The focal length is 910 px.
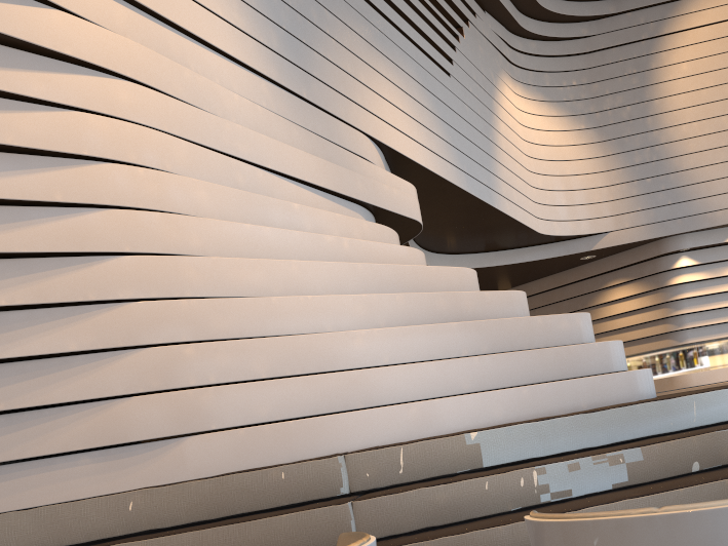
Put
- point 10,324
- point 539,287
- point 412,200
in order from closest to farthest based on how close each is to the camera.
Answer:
point 10,324 < point 412,200 < point 539,287

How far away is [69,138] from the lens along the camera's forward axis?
3.44m

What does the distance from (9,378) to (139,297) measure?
1.82ft

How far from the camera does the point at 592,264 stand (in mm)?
11673

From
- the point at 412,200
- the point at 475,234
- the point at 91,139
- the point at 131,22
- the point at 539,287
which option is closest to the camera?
the point at 91,139

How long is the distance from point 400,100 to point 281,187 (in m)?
2.33

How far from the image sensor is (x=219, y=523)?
131 inches

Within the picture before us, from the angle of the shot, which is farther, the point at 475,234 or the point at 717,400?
the point at 475,234

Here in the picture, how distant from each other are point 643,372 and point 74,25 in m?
3.15

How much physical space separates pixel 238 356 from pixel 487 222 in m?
5.85

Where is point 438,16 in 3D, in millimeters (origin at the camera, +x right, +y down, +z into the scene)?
(665, -2240, 8294)

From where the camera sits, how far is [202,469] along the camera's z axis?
3.46 metres

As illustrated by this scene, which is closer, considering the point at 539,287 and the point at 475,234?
the point at 475,234

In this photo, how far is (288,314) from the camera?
3.91m

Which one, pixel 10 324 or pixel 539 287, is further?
pixel 539 287

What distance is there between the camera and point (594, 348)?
186 inches

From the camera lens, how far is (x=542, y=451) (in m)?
3.90

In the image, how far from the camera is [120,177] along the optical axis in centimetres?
358

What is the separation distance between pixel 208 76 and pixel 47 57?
39.7 inches

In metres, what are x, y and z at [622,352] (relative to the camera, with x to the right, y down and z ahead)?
(1.41, 0.43, 4.90)

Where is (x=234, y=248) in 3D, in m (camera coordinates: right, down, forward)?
(-0.56, -0.10, 3.96)

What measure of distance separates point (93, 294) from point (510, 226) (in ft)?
21.9

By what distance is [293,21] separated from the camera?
17.4ft
